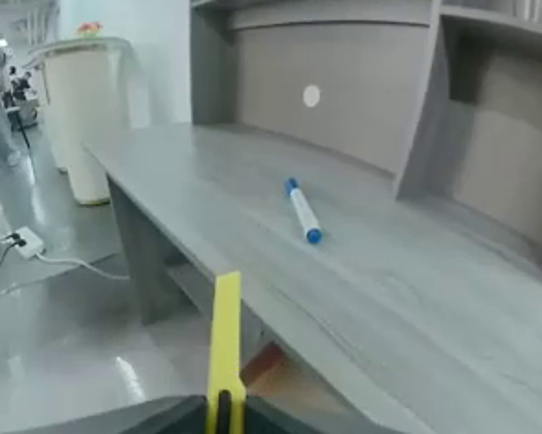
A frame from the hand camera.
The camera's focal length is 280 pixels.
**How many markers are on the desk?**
One

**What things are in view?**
A desk with shelves, a marker, a power strip with a cable, a pale rounded stand, and a yellow gripper finger

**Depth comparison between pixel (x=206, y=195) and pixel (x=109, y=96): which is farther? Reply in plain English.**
Farther: pixel (x=109, y=96)

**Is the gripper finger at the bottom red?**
No, it's yellow

